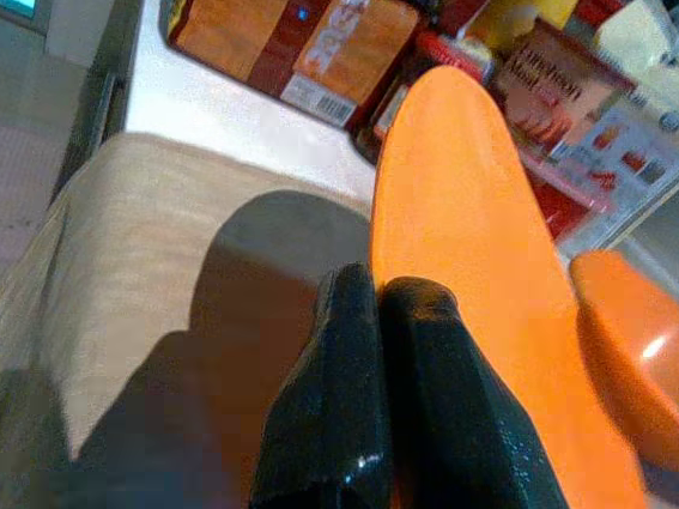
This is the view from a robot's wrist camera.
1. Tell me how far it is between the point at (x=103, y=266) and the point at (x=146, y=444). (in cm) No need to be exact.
Around 8cm.
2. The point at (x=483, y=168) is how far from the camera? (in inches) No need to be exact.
It's about 8in away.
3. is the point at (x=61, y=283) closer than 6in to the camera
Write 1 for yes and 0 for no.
0
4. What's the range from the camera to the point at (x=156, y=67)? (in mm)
That's 341mm.
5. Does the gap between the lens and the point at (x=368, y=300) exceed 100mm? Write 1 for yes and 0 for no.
0
